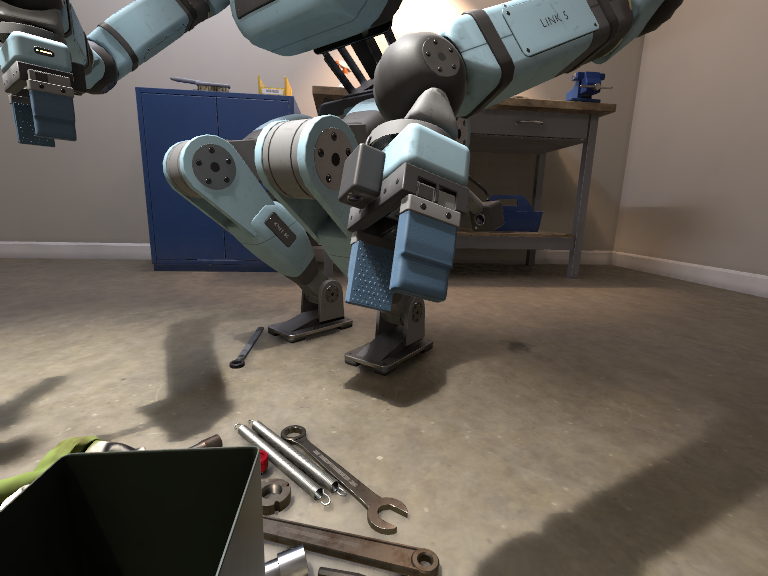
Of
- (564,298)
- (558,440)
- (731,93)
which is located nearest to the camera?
(558,440)

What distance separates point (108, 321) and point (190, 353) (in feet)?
1.435

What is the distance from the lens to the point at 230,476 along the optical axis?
0.303 m

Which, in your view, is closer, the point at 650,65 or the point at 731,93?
the point at 731,93

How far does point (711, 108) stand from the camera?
206.5cm

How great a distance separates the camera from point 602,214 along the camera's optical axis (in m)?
2.739

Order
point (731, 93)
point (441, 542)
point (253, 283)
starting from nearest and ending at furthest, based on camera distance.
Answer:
point (441, 542)
point (253, 283)
point (731, 93)

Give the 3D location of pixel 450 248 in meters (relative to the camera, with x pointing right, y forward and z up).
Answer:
(0.044, 0.254, 0.026)

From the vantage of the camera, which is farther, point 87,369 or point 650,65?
point 650,65

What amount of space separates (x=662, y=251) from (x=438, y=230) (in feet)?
8.903

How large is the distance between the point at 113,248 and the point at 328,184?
2.425 metres

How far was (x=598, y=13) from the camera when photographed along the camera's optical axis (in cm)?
38.0

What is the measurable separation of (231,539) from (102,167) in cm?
279.7

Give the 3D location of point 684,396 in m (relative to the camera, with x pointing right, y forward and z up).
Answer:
(0.613, 0.787, -0.221)

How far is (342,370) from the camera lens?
0.868 metres

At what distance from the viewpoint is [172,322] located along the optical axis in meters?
1.182

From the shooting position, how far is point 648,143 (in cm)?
248.7

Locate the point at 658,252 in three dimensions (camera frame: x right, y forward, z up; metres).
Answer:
(1.710, 2.406, 0.221)

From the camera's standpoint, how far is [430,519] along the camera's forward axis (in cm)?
45.8

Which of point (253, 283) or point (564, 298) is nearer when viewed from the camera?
point (564, 298)

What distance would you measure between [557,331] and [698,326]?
52.3 cm

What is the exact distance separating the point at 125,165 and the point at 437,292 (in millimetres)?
2742

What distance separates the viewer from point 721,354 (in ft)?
3.392
